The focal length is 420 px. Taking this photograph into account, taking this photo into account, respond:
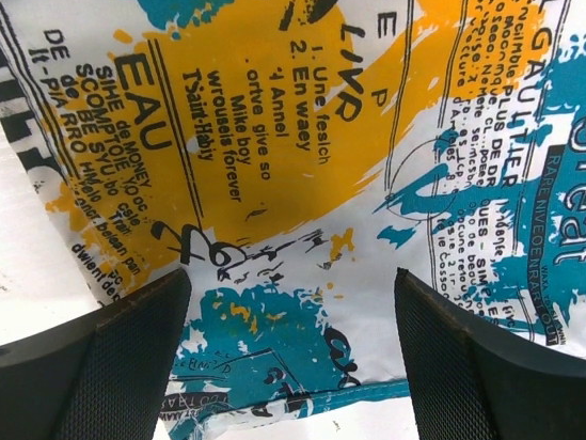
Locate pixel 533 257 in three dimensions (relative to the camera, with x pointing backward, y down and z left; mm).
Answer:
(-167, 16, -98)

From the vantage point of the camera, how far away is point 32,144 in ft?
0.371

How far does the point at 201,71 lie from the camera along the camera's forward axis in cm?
11.1

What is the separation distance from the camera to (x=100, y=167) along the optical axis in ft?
0.393

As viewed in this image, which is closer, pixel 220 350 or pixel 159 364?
pixel 159 364

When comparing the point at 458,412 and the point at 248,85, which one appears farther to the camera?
the point at 248,85

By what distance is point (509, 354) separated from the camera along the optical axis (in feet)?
0.246

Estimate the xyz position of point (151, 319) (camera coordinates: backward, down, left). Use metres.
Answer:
(-0.114, 0.027, 0.039)

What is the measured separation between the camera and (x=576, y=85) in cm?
13.2

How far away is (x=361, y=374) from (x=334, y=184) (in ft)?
0.291

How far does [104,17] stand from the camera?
10.0 cm

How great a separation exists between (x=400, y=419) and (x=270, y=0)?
0.748 ft

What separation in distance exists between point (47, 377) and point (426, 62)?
0.118m

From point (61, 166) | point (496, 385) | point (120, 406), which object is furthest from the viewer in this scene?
point (61, 166)

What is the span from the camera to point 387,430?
0.802 ft

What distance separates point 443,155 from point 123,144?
0.100 m

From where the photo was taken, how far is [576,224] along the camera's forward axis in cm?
16.1

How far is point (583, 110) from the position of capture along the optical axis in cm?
13.7

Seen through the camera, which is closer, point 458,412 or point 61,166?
point 458,412

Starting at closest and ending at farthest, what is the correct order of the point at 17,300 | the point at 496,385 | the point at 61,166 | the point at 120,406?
the point at 496,385
the point at 120,406
the point at 61,166
the point at 17,300

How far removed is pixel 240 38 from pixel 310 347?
0.386ft

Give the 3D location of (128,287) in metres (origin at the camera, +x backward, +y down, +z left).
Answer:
(-0.143, 0.023, 0.056)

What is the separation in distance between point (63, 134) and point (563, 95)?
0.496ft
